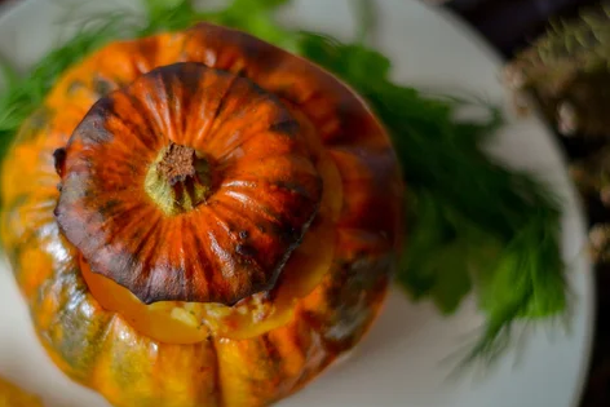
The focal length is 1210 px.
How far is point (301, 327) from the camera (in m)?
0.418
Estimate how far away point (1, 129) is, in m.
0.508
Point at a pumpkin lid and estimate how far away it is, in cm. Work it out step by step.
Pixel: (188, 185)
Opposite edges: (61, 187), (319, 185)
Apparent size = sqrt((319 - 61)^2 + (187 - 185)^2) = 258 px
Actual size: about 8.3 cm
Distance = focal length * actual size / apparent size = 1210 * 8.3 / 258 = 38.9 cm
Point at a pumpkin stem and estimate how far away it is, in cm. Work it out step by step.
Pixel: (178, 178)
Opposite edges: (169, 213), (186, 146)
Apparent size = sqrt((186 - 169)^2 + (213 - 146)^2) = 69 px
Actual size: about 2.2 cm
Distance = focal length * actual size / apparent size = 1210 * 2.2 / 69 = 38.6 cm
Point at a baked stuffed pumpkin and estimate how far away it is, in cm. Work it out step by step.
Pixel: (202, 225)
Opposite edges: (16, 268), (399, 178)
Apparent size = sqrt((399 - 16)^2 + (268 - 178)^2) = 393 px
Actual size: about 13.6 cm
Distance = focal length * actual size / apparent size = 1210 * 13.6 / 393 = 41.9 cm
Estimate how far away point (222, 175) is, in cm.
39.1
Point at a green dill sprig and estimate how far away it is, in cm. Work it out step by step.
Pixel: (459, 204)
Opposite edges: (314, 34), (536, 318)
Apparent size = sqrt((536 - 314)^2 + (318 - 34)^2) = 360 px
Actual size: about 15.4 cm
Distance = focal length * actual size / apparent size = 1210 * 15.4 / 360 = 51.8 cm
